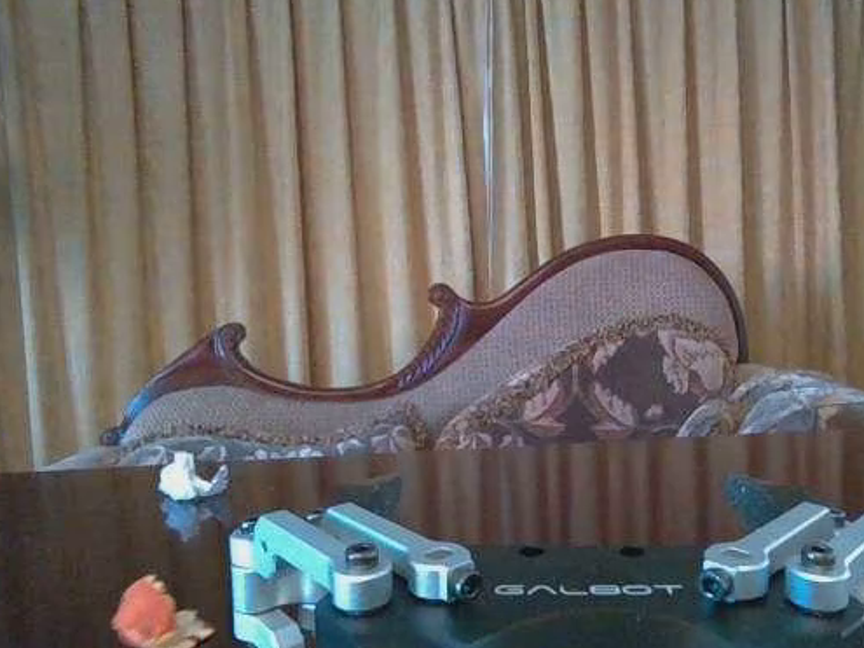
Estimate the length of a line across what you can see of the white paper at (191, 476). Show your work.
Actual size ≈ 5.3 cm
Edge pixels: (159, 476), (227, 476)
Size in pixels = 227 - 159 = 68 px
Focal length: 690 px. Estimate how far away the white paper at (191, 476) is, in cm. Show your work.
Distance from the camera = focal length · actual size / size in pixels = 690 · 5.3 / 68 = 53.8 cm
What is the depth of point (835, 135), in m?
2.370
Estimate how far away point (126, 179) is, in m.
2.247
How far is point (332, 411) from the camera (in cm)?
175.9
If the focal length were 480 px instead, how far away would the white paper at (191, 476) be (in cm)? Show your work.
Distance from the camera = focal length · actual size / size in pixels = 480 · 5.3 / 68 = 37.4 cm
